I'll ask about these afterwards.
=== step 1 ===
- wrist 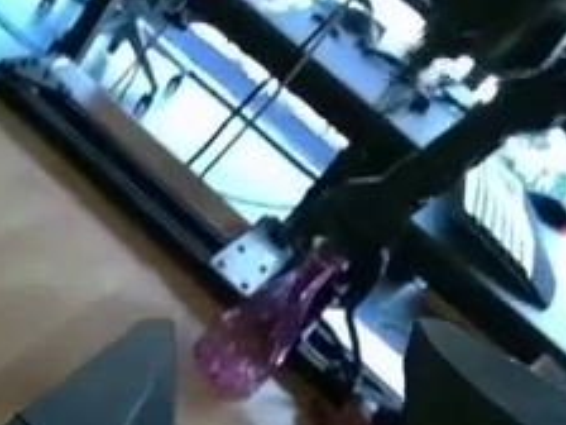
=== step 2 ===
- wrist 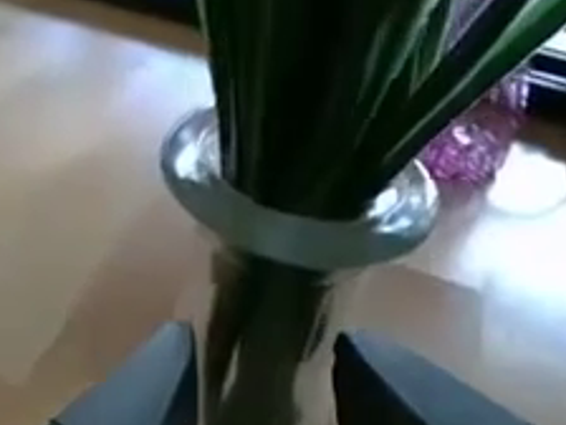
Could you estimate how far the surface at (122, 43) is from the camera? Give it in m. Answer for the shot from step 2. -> 0.478
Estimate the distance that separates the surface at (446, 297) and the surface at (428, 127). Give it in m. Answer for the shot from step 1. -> 0.234
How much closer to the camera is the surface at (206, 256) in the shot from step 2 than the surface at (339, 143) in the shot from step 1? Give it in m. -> 0.851
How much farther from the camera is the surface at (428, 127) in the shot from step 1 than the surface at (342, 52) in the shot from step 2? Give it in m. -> 1.068
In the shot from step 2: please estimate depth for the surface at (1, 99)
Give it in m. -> 0.394
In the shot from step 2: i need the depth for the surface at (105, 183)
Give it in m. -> 0.354
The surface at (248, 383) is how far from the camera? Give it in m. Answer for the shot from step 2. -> 0.116
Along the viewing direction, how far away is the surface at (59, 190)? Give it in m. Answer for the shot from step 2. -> 0.341
